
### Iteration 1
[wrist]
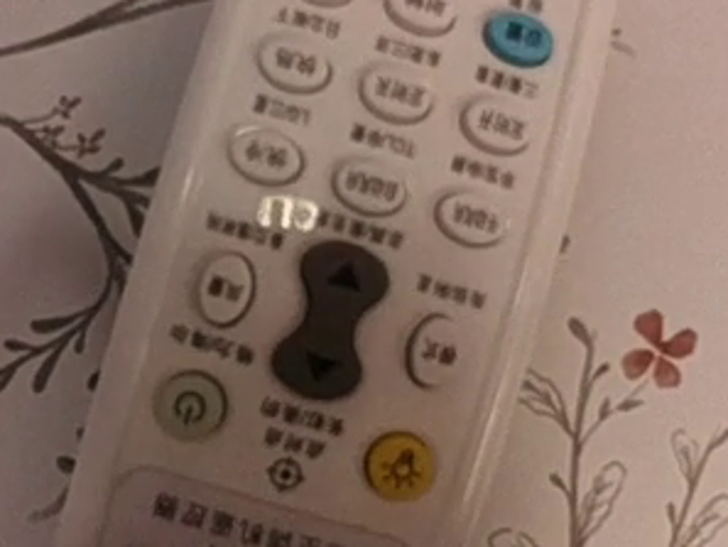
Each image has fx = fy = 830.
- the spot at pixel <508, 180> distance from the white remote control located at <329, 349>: 2.9 cm

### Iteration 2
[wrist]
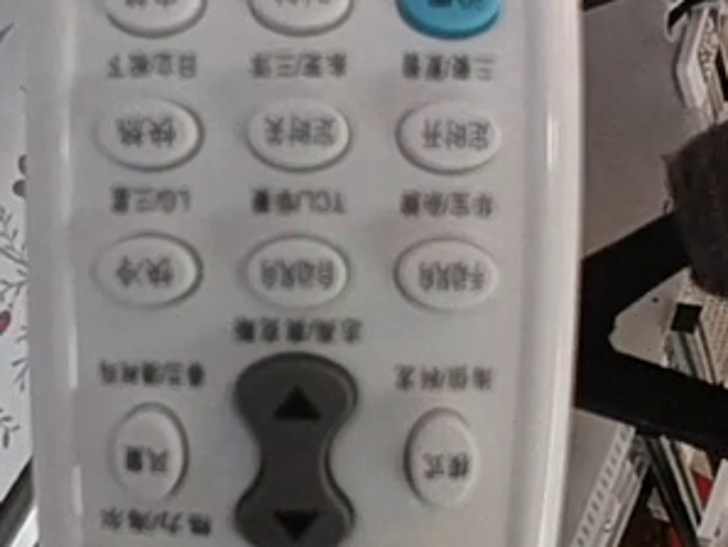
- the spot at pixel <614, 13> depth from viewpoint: 58.6 cm
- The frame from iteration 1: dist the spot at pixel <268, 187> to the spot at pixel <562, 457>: 6.1 cm
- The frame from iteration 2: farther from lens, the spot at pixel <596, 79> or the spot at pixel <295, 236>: the spot at pixel <596, 79>
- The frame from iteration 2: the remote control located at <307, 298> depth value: 6.7 cm
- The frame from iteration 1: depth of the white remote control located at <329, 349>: 9.4 cm
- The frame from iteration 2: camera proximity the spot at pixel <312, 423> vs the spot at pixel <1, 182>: the spot at pixel <312, 423>
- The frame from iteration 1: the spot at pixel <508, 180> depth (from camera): 9.8 cm
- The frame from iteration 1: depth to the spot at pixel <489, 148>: 9.7 cm
